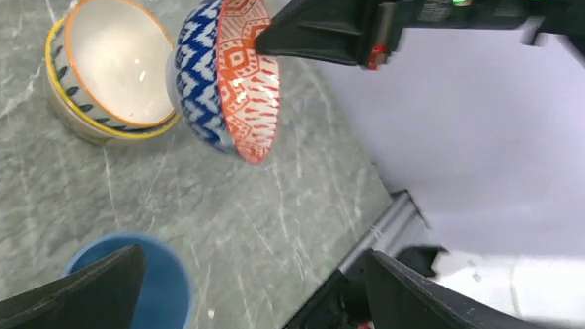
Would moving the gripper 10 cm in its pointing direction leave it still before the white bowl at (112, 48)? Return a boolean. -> True
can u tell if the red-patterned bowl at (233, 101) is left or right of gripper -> left
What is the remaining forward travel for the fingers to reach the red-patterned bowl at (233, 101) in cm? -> 17.5
